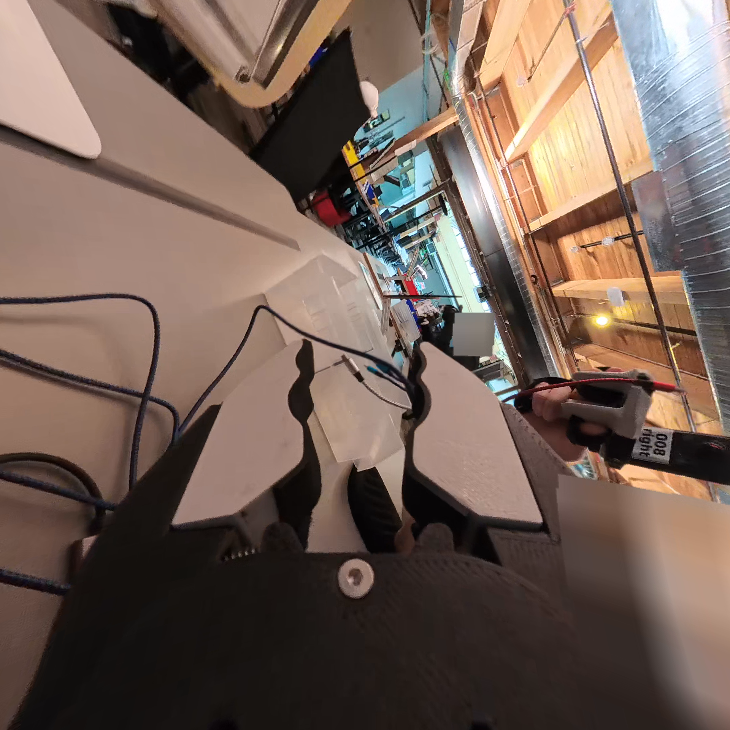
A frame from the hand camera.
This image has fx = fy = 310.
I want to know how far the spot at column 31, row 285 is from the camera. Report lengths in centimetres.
~17.2 cm
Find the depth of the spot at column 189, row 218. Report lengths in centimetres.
~33.6 cm
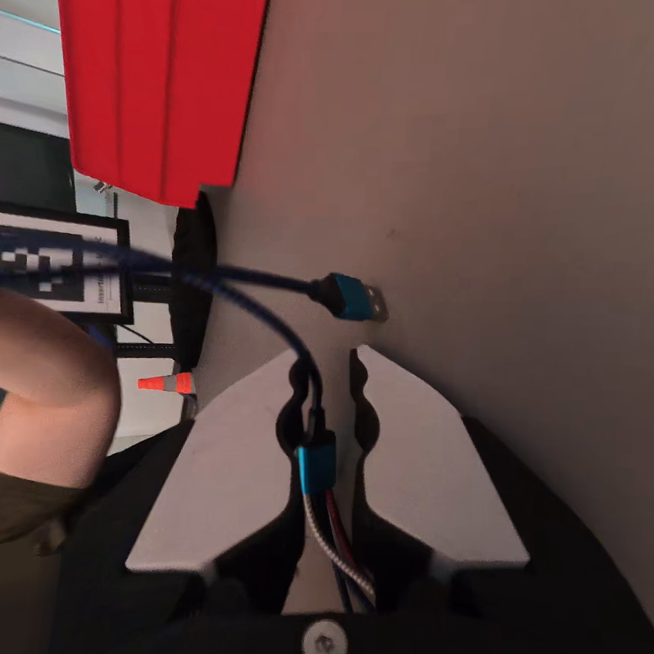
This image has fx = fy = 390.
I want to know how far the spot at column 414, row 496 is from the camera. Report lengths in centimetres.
~7.1 cm
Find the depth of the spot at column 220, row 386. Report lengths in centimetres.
~34.3 cm
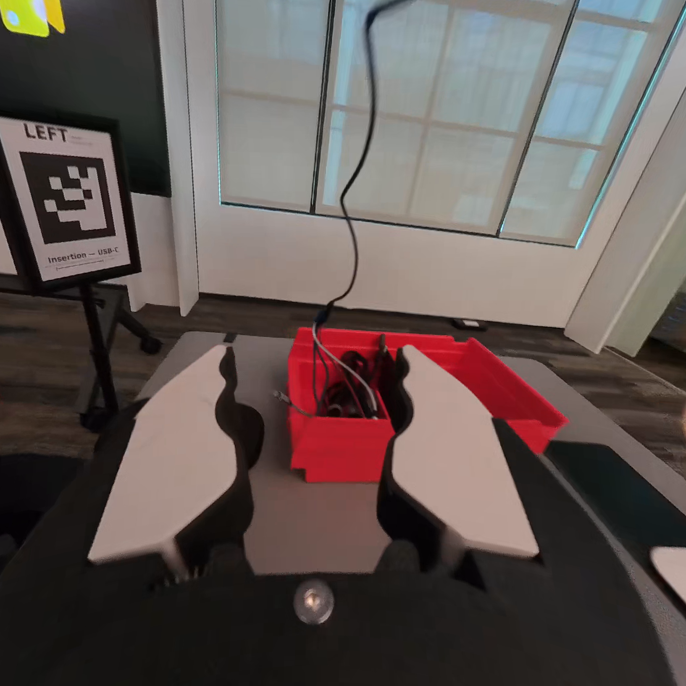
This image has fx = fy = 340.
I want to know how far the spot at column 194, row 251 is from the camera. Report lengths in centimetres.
~261.5 cm
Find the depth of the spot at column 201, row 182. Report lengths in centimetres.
~249.6 cm
